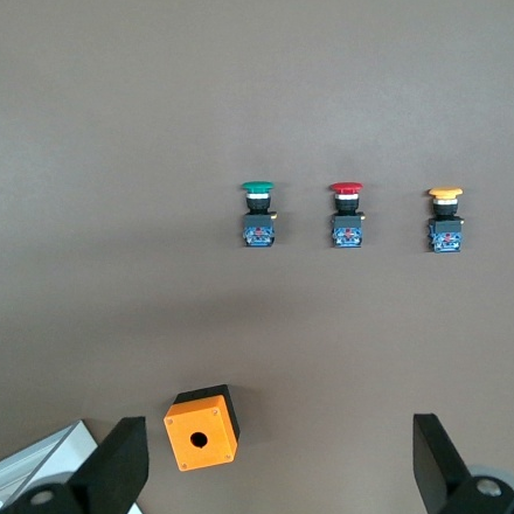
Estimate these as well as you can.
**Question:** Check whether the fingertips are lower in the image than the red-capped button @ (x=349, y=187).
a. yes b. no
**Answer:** a. yes

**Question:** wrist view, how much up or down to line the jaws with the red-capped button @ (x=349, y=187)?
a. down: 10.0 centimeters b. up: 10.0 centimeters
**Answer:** b. up: 10.0 centimeters

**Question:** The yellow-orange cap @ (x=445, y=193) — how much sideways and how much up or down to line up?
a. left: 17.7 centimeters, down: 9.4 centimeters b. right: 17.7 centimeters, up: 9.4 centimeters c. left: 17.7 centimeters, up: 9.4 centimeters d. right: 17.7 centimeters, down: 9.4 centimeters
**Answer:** b. right: 17.7 centimeters, up: 9.4 centimeters

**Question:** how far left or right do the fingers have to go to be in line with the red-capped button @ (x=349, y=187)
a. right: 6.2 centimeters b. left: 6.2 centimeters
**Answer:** a. right: 6.2 centimeters

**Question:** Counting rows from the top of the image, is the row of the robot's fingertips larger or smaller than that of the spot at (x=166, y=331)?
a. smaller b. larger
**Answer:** b. larger

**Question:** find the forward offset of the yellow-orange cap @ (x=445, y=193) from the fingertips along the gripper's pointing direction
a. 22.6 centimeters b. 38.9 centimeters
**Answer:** b. 38.9 centimeters

